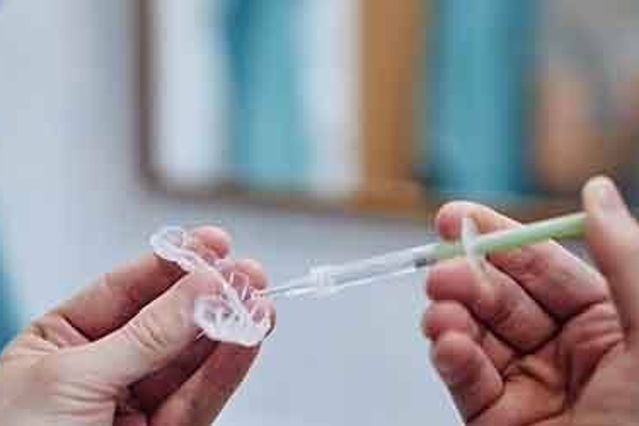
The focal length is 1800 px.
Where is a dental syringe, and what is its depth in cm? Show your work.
Pixel: (423, 258)
Endpoints: (263, 295), (583, 220)
Span in the image = √((583 - 263)² + (295 - 220)²) = 329 px
True span ≈ 13.0 cm
Depth = focal length · true span / span in the image = 1800 · 13.0 / 329 = 71.1 cm
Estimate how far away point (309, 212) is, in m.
1.057
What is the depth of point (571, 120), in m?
0.954
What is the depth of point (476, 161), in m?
0.988
